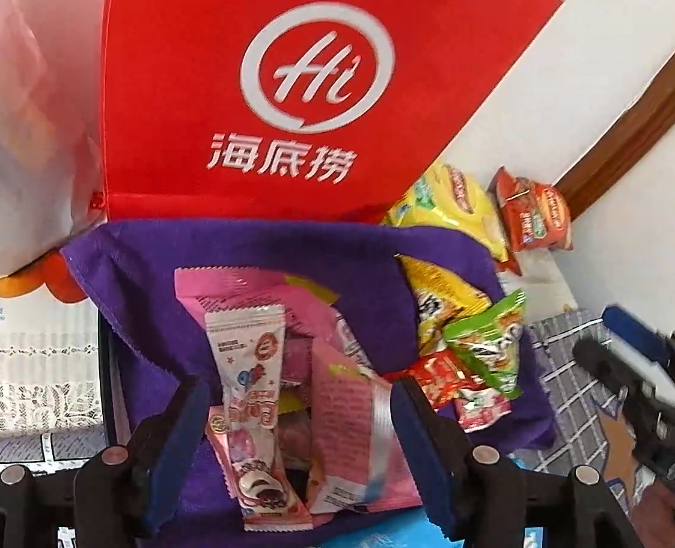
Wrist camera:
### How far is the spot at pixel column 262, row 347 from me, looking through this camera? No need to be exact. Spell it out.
Six inches

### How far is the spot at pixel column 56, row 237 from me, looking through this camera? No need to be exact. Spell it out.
Eight inches

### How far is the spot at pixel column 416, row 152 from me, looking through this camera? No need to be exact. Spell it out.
Ten inches

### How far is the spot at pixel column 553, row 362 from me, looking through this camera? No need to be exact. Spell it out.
Fifteen inches

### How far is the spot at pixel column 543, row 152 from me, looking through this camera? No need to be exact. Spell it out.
Twenty inches

